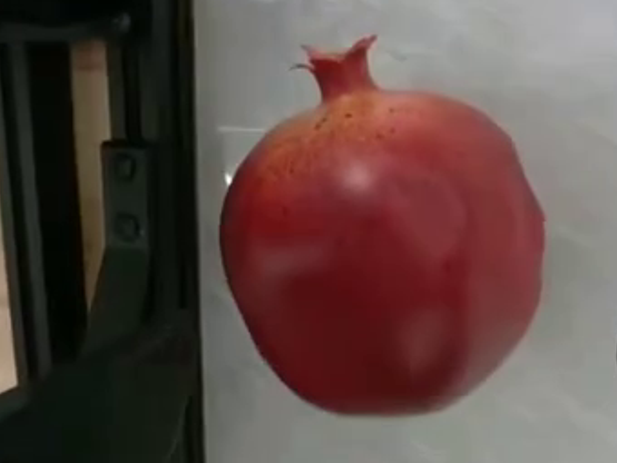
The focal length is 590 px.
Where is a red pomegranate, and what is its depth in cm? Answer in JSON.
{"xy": [381, 238], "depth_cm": 12.3}
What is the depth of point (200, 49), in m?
0.205
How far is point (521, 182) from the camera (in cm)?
14.3
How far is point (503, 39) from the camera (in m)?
0.172
